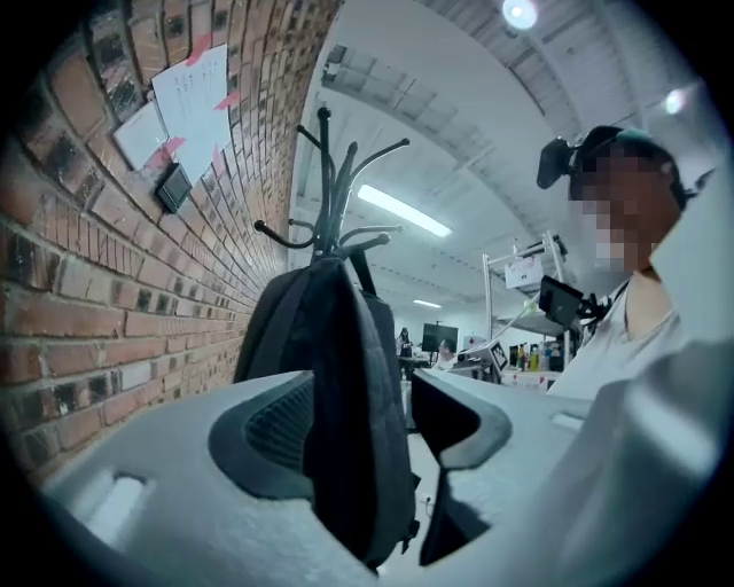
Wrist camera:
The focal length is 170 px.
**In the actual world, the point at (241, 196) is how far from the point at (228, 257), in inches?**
approx. 11.2 in

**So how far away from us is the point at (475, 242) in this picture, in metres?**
approx. 2.624 m

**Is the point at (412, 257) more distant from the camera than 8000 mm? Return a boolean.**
false

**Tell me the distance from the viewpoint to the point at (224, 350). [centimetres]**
approx. 83.2 cm

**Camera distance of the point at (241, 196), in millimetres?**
approx. 602 mm

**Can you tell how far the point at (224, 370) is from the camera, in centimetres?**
approx. 85.1 cm

